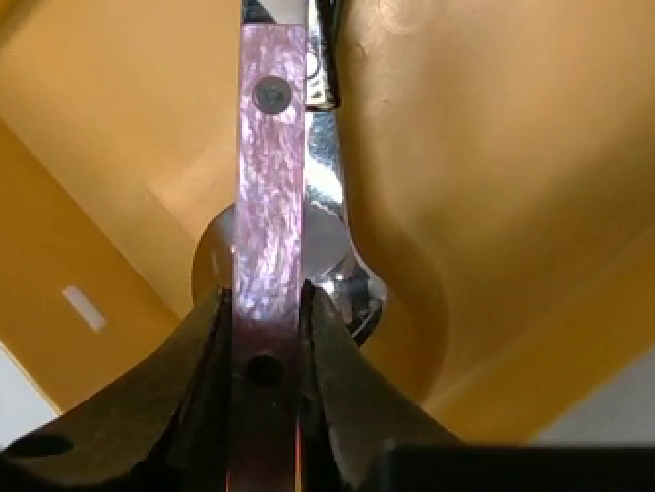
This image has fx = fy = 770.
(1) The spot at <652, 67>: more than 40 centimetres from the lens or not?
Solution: No
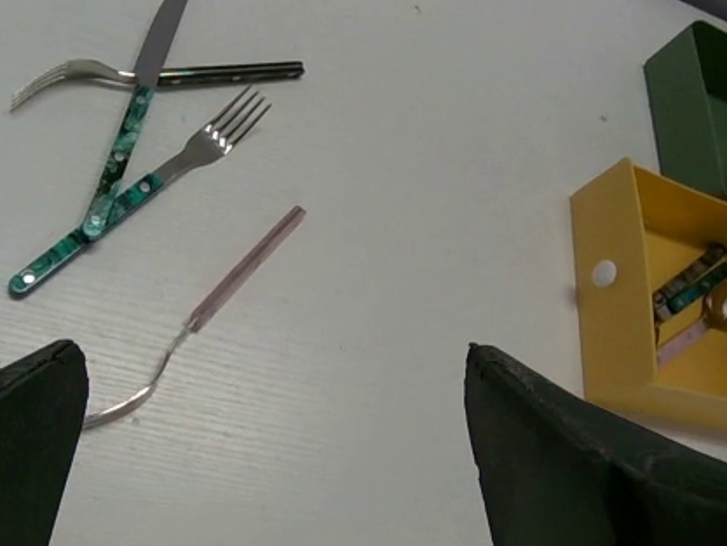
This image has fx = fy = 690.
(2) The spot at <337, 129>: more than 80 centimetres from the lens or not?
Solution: No
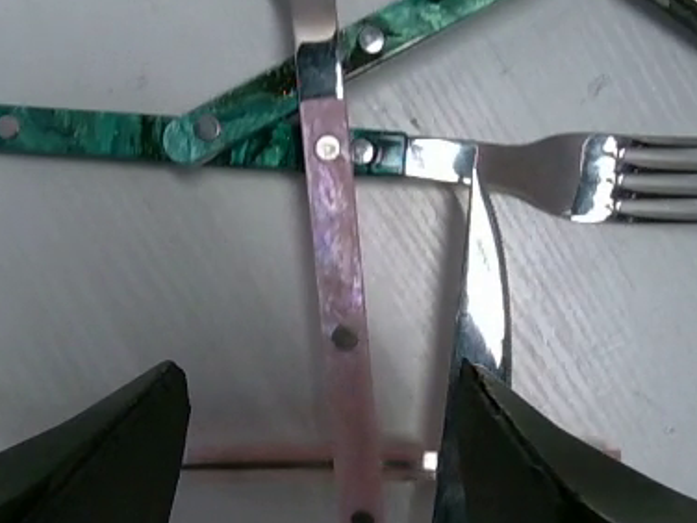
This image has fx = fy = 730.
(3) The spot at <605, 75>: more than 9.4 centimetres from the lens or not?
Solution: Yes
